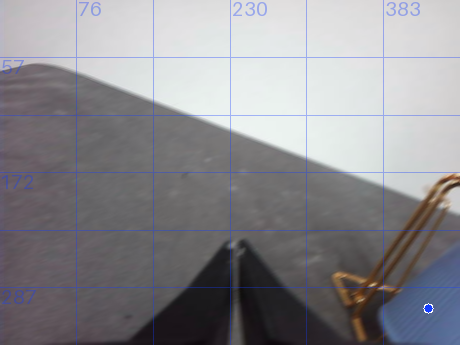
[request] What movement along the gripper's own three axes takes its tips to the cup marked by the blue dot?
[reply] 15.3 cm right, 12.3 cm down, 10.2 cm forward.
